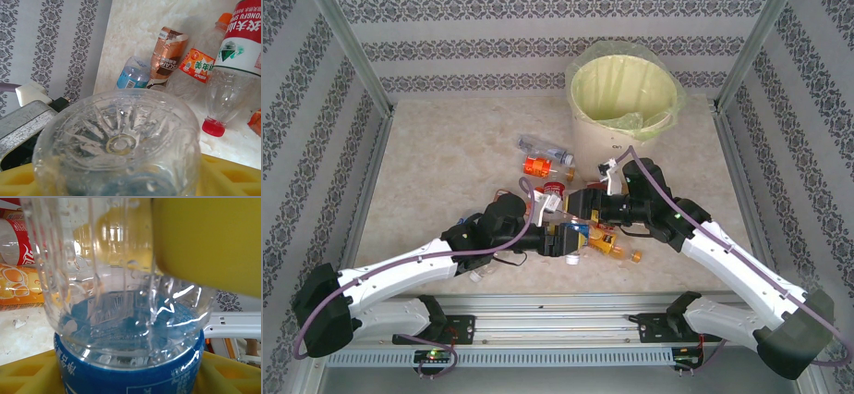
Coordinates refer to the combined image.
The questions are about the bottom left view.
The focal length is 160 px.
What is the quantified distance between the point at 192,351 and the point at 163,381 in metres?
0.02

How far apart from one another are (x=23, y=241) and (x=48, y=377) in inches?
8.18

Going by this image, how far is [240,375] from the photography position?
0.07 m

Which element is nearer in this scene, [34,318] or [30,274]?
[30,274]

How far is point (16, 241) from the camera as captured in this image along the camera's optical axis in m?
0.20

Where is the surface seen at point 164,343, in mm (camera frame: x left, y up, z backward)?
(-15, -18, -63)

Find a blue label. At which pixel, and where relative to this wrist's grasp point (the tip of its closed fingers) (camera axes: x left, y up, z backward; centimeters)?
[130, 369], offset (0.0, 0.9, 3.8)

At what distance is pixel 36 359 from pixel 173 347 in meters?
0.06

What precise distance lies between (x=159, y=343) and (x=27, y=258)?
23.2 cm

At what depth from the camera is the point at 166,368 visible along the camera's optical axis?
0.06 m

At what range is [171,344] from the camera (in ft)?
0.21

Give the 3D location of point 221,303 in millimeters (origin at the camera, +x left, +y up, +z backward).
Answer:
(-367, -26, -619)

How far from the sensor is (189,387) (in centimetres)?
6.4

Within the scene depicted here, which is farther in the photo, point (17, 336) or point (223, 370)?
point (17, 336)

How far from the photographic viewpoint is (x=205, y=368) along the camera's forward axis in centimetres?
6.9

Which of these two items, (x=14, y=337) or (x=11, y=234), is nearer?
(x=11, y=234)

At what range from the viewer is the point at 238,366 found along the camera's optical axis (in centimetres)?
7.0

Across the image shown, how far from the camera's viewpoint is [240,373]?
6.8 centimetres
